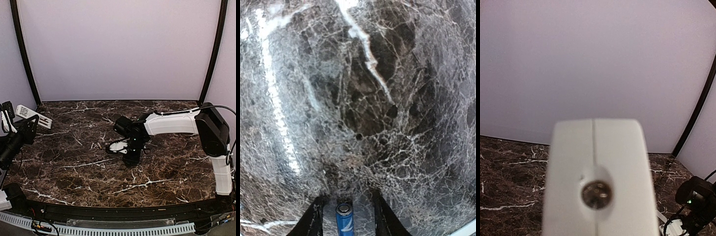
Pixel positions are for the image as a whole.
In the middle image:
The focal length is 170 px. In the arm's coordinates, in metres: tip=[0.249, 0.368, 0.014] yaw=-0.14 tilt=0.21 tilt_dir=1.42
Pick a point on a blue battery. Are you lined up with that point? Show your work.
Blue battery: pixel (344, 220)
Where the gripper would land: (348, 203)
Offset right in the image ≈ -0.003 m
Offset up in the image ≈ -0.009 m
Image right, in the arm's axes = (cos(yaw), sin(yaw)) = (cos(-0.14), sin(-0.14)) = (0.990, -0.140)
Image up, in the arm's axes = (-sin(yaw), cos(yaw)) = (0.140, 0.990)
Move = offset right · image right + offset up · image up = -0.003 · (0.990, -0.140) + (-0.009) · (0.140, 0.990) = (-0.004, -0.008) m
Target = tip + move = (0.249, 0.368) + (-0.004, -0.008) = (0.245, 0.360) m
Length of the move = √((-0.004)² + (-0.008)²) = 0.009 m
Lined up (within 0.02 m)? 0.009 < 0.02, so yes
